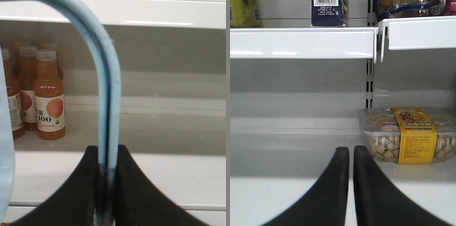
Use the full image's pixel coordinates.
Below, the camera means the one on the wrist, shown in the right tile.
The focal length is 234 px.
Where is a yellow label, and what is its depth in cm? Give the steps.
Position in the image: (413, 134)
Edges: (400, 135), (436, 135)
Apparent size = 436 - 400 = 36 px
True size ≈ 7.3 cm
Depth = focal length · true size / apparent size = 234 · 7.3 / 36 = 47.5 cm
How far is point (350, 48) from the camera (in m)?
0.249
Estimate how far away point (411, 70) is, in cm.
60.4
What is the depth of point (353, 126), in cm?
66.4
